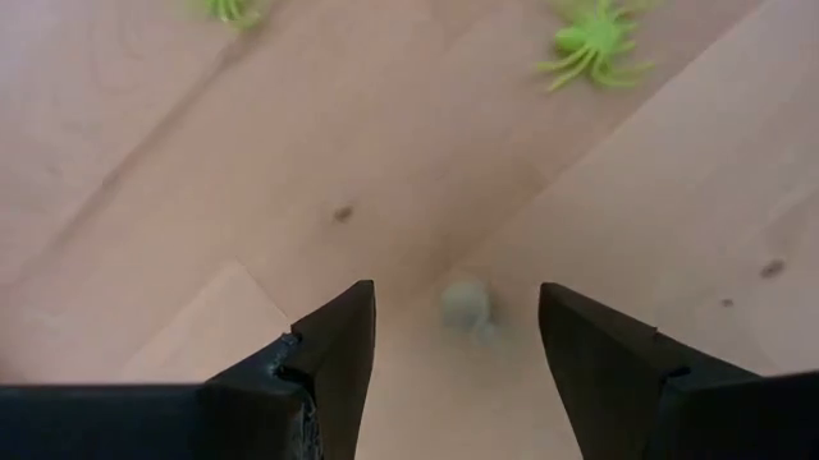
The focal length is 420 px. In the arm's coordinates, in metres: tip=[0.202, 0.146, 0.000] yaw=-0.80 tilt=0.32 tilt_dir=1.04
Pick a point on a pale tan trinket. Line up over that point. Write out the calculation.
Pale tan trinket: pixel (463, 304)
Going straight down, the gripper lands at: (451, 297)
Offset right in the picture ≈ 0.004 m
Offset up in the picture ≈ -0.002 m
Picture right, in the arm's axes = (cos(yaw), sin(yaw)) = (cos(-0.80), sin(-0.80)) = (0.697, -0.717)
Picture up, in the arm's axes = (-sin(yaw), cos(yaw)) = (0.717, 0.697)
Move = offset right × picture right + offset up × picture up = 0.004 × (0.697, -0.717) + (-0.002) × (0.717, 0.697) = (0.001, -0.004) m
Target = tip + move = (0.202, 0.146) + (0.001, -0.004) = (0.203, 0.142) m
Length of the move = √(0.001² + (-0.004)²) = 0.004 m
Already lined up (within 0.02 m)? 0.004 < 0.02, so yes
